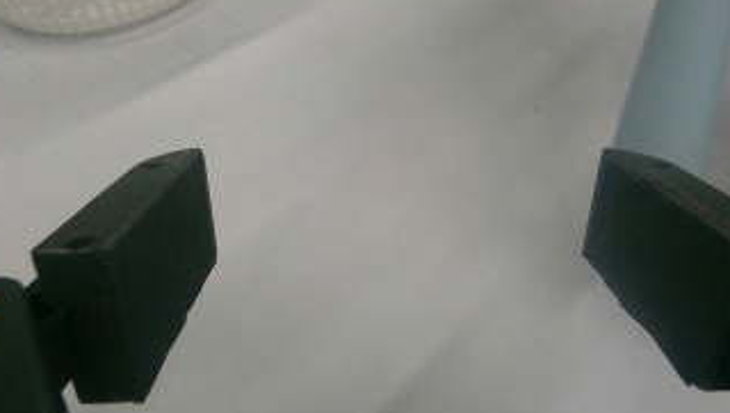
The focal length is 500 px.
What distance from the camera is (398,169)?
0.21 metres

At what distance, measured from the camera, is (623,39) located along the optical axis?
28.4cm

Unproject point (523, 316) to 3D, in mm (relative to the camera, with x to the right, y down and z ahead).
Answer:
(57, 40, 177)

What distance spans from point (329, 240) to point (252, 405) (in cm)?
6.5

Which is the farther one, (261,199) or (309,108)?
(309,108)

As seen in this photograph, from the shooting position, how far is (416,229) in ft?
0.65

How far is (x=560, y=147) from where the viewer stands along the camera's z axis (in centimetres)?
22.9

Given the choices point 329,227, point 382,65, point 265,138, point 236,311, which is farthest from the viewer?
point 382,65

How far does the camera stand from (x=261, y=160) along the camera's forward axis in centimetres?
21.3

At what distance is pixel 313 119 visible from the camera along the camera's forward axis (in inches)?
9.05

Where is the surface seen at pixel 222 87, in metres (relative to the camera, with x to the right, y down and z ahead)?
(-0.068, -0.057, 0.238)

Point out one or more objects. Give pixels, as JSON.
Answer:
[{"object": "handle", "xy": [683, 49]}]

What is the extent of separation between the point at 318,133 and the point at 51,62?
13.6cm

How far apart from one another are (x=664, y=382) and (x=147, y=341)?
0.549 feet

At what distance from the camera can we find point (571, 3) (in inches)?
12.00

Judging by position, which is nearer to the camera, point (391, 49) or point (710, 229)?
point (710, 229)

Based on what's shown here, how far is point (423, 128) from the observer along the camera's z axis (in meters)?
0.23

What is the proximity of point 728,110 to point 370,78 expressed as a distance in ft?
0.62
